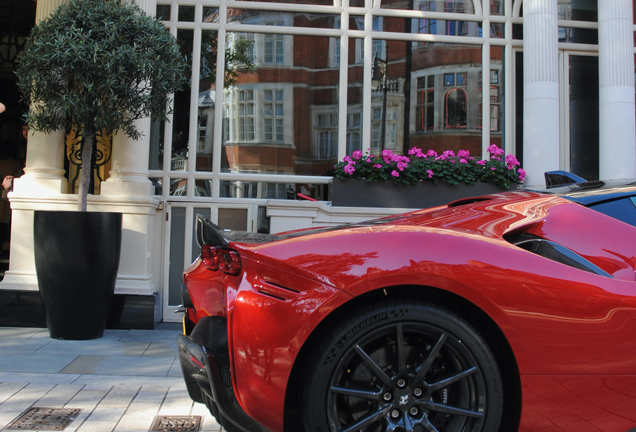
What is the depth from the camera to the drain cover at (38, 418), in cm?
288.3
